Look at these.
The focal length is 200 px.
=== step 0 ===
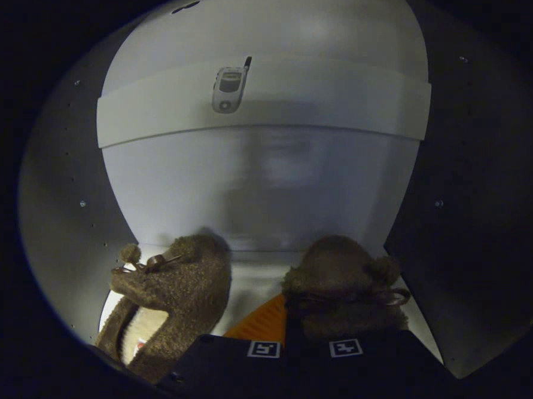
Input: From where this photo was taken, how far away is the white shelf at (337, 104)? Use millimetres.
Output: Around 128 mm
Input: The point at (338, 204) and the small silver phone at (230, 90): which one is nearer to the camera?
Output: The small silver phone at (230, 90)
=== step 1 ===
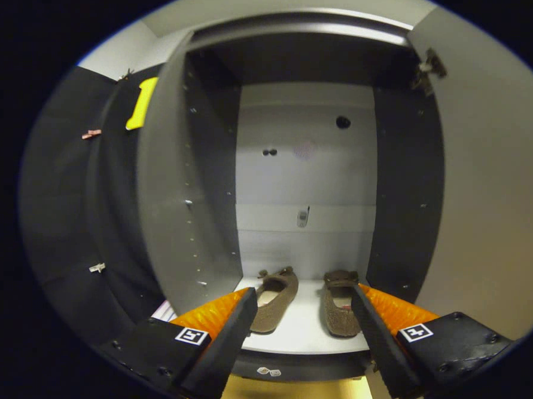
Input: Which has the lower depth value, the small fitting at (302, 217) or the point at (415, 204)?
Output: The point at (415, 204)
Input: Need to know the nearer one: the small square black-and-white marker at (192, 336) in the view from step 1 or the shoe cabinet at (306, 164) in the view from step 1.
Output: The small square black-and-white marker
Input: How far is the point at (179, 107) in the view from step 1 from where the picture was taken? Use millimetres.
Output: Around 229 mm
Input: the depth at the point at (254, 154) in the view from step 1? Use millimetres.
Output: Around 462 mm
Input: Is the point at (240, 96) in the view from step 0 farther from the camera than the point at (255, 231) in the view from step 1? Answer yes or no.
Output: No
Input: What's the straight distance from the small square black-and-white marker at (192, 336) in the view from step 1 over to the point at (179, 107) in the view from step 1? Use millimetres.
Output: Around 287 mm
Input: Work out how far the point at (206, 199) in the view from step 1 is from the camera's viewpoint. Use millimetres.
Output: Around 336 mm
